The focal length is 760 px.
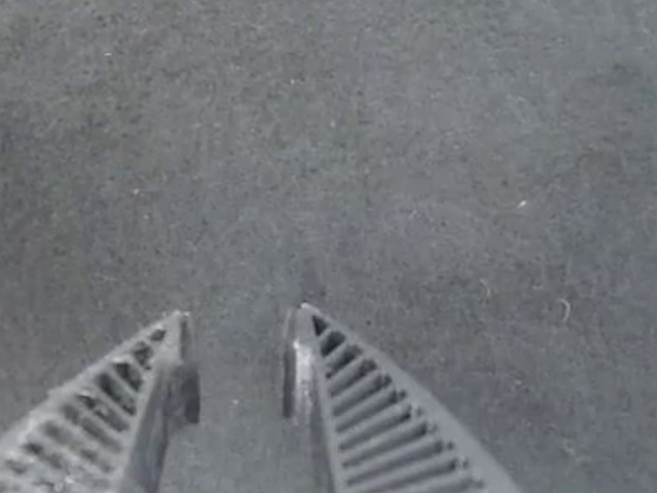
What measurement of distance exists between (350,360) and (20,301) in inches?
3.48

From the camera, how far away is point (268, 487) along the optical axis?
162 millimetres

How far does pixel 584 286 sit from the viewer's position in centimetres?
18.1

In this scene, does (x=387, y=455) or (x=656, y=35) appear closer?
(x=387, y=455)

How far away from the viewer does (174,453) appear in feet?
0.532

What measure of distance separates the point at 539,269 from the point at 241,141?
0.077 m

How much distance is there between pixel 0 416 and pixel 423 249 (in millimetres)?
103

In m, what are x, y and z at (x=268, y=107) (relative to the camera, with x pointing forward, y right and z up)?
(0.190, -0.015, 0.035)

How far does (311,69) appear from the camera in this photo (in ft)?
0.638

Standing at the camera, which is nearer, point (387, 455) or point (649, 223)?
point (387, 455)

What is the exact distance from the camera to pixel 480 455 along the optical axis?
0.098 meters

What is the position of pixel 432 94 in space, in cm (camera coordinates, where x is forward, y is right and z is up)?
(19.4, 2.6, 3.8)

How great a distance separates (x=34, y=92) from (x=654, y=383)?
0.161 m

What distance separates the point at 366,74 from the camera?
0.195 meters

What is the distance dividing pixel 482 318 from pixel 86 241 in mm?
94

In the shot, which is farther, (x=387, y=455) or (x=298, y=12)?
(x=298, y=12)

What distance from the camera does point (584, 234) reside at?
0.608ft

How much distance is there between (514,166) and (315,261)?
0.054 m

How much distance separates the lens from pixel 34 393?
0.163m

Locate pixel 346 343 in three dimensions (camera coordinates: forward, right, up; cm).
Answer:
(12.1, 0.3, -1.5)

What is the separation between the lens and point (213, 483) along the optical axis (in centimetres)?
16.1
